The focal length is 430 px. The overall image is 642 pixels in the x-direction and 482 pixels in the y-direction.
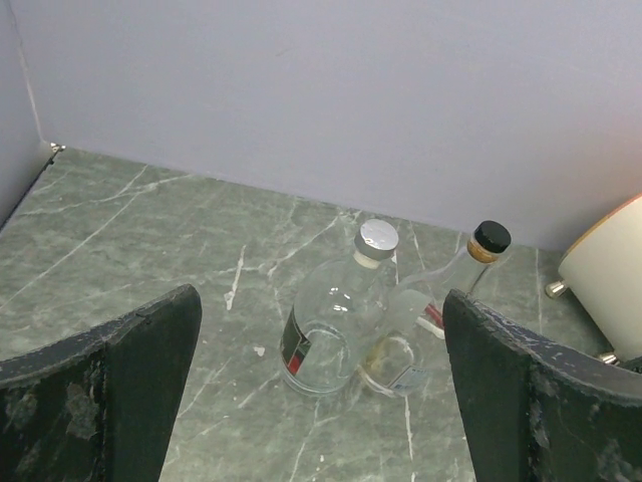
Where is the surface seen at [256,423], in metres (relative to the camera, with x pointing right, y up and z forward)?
(-0.067, -0.191, 0.453)

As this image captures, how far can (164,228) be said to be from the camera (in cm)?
58.6

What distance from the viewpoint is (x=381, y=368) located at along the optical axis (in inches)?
18.50

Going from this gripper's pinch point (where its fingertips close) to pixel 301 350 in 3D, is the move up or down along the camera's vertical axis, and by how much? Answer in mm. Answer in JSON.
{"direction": "down", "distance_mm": 89}

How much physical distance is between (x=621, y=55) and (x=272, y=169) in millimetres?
478

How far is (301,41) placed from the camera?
1.722 ft

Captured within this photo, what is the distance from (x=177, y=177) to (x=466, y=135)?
1.398 feet

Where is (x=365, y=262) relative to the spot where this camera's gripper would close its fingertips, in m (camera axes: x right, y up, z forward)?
(0.037, 0.001, 0.204)

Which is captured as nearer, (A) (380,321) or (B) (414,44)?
(A) (380,321)

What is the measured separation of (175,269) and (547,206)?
57.4cm

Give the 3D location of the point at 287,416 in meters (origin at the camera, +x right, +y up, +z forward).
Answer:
(-0.036, -0.189, 0.466)

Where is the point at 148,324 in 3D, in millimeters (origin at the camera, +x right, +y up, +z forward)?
(-43, -21, 109)

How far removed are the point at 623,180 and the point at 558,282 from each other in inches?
7.24

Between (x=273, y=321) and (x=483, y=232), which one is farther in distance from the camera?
(x=273, y=321)

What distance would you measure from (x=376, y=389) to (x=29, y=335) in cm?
37.7

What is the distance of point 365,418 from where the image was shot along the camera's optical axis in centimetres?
48.4

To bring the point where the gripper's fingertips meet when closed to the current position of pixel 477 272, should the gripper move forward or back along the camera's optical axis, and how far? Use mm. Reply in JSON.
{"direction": "forward", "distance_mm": 219}

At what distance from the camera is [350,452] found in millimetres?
456

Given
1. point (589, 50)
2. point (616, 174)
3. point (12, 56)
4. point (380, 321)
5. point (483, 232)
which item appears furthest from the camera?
point (616, 174)

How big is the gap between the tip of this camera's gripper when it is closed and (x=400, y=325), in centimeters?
29.7

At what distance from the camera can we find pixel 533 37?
50.0 centimetres

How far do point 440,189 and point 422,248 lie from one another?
0.318 feet

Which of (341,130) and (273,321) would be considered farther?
(341,130)

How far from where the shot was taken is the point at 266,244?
61.0 centimetres

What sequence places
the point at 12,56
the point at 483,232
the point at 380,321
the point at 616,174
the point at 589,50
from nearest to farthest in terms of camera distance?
the point at 483,232 → the point at 380,321 → the point at 589,50 → the point at 12,56 → the point at 616,174

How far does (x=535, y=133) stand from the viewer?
1.943ft

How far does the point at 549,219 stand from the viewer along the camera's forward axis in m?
0.706
